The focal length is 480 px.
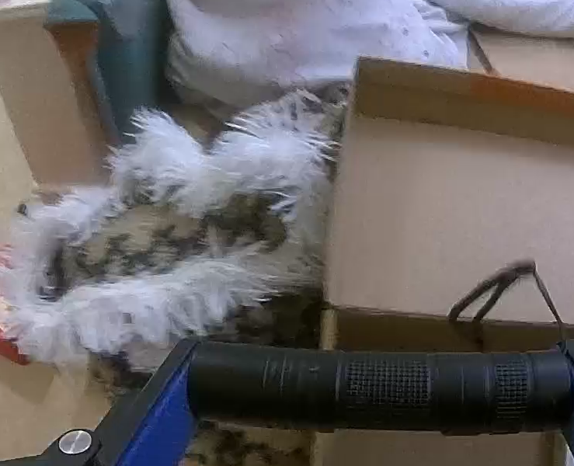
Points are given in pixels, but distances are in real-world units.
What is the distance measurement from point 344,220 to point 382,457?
168mm

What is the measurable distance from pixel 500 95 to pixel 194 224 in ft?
0.798

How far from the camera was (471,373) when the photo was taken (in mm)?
94

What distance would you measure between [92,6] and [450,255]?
1.251 feet

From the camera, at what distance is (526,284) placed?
0.245 meters

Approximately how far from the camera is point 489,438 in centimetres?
30.1

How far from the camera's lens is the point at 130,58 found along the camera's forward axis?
0.452 m

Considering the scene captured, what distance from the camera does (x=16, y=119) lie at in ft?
2.752

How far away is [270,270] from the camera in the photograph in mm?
296

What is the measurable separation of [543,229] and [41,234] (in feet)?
1.215

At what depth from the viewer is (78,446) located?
0.239 feet

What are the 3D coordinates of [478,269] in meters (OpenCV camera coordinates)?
(0.107, 0.021, 0.254)

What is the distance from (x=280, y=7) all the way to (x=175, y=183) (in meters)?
0.228

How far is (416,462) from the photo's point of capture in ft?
0.984

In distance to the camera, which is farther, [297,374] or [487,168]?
[487,168]

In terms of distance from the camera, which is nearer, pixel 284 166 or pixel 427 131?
pixel 284 166

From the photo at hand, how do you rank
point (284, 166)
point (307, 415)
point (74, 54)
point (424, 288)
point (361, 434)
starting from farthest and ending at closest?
point (74, 54), point (361, 434), point (284, 166), point (424, 288), point (307, 415)

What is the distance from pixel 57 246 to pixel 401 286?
274mm

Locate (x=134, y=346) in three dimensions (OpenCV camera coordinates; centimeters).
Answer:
(-10.3, 7.4, 30.1)

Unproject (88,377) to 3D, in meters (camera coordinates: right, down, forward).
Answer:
(-0.175, 0.123, 0.377)

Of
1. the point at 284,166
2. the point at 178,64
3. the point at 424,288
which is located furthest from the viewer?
the point at 178,64

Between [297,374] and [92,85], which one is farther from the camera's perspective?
[92,85]

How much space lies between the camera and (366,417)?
96 mm
